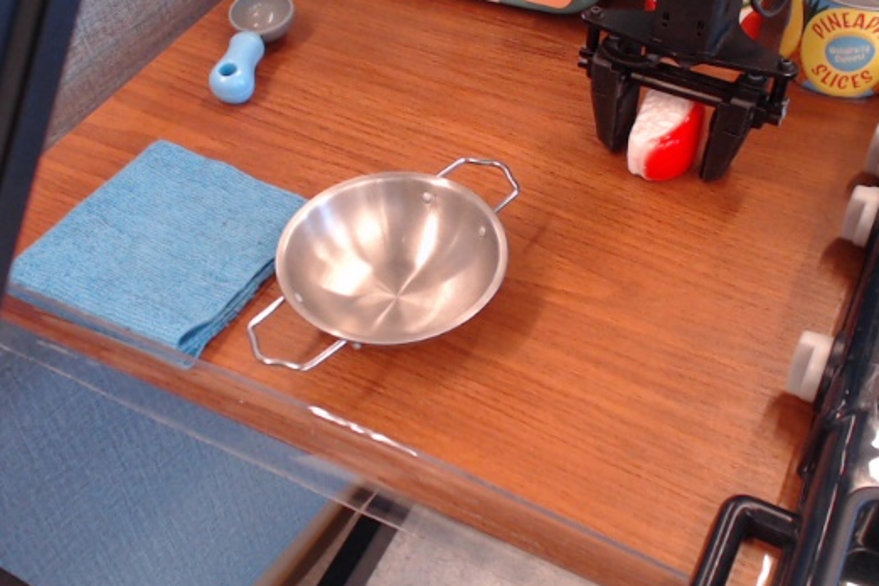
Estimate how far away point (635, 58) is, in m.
0.50
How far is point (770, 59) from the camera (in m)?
0.46
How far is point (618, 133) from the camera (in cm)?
52.1
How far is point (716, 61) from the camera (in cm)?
46.1
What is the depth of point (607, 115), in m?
0.51
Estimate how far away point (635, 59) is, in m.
0.49
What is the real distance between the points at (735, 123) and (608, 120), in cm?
6.5
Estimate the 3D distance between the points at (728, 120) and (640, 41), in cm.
5.5
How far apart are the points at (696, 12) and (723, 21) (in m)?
0.02
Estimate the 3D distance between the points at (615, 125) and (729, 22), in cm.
7.4
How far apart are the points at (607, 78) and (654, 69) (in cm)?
2.3
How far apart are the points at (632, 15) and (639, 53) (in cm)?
2.0
